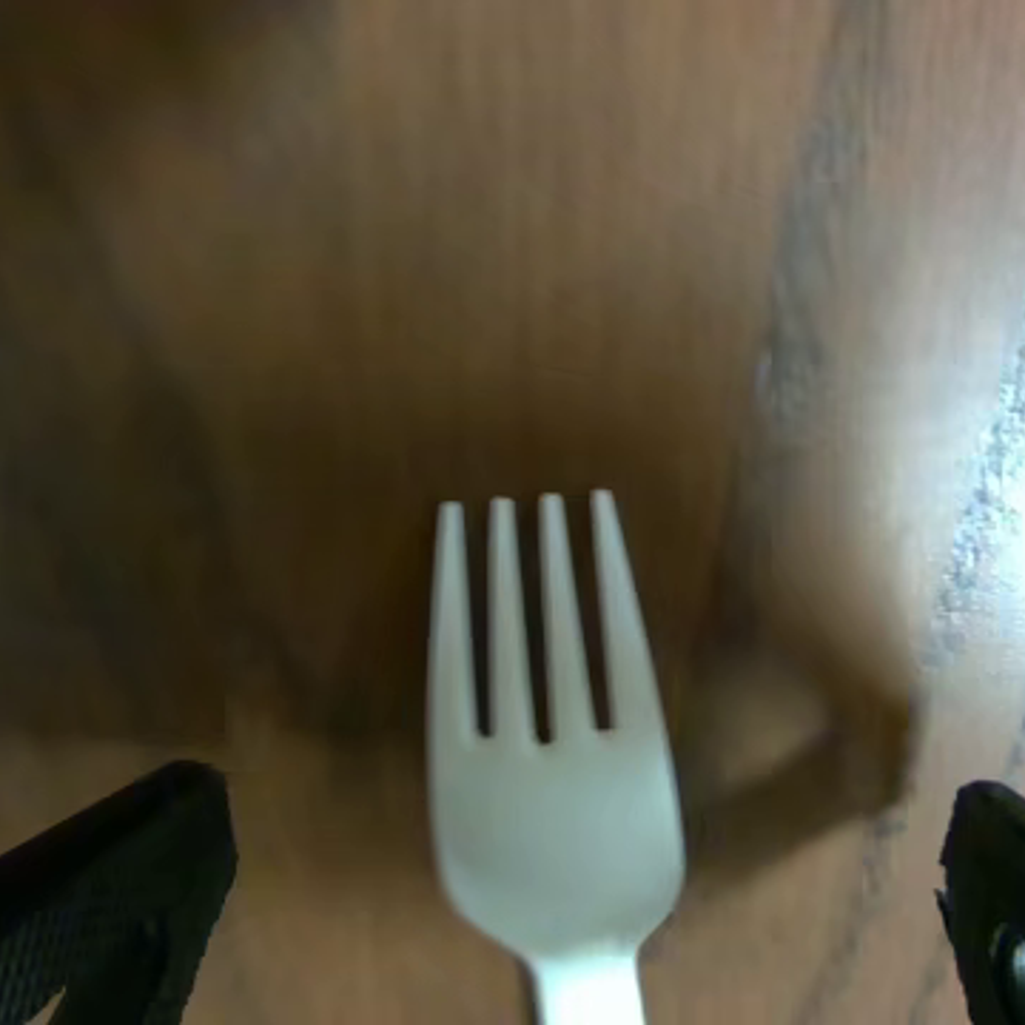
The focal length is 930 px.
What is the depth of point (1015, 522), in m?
0.092
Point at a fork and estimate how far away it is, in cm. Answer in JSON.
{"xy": [553, 812], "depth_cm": 10.0}
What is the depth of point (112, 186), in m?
0.086
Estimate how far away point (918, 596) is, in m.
0.096
